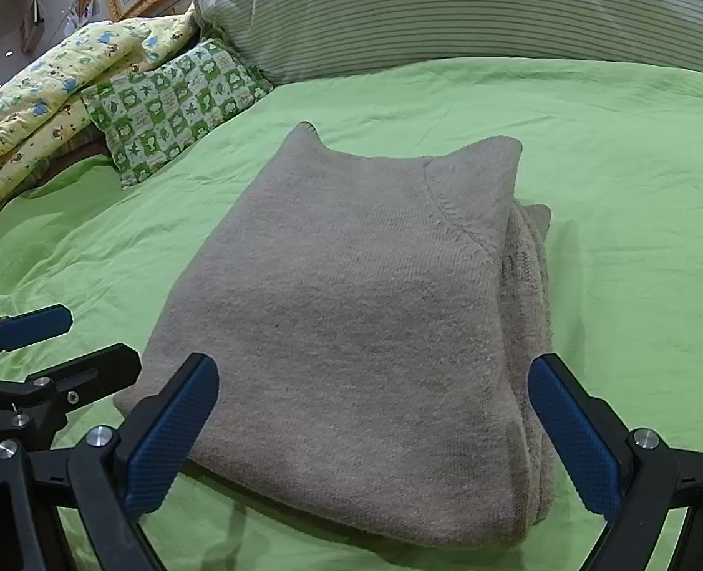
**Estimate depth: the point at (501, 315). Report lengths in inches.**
6.1 inches from the camera.

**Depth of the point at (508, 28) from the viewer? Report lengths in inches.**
16.5 inches.

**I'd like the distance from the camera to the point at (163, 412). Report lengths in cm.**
Maybe 7.7 centimeters.

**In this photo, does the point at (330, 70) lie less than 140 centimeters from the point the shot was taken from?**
Yes

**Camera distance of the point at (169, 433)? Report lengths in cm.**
The point at (169, 433) sits about 7.7 centimeters away.

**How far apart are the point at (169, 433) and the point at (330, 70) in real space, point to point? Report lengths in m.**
It's about 0.651 meters.

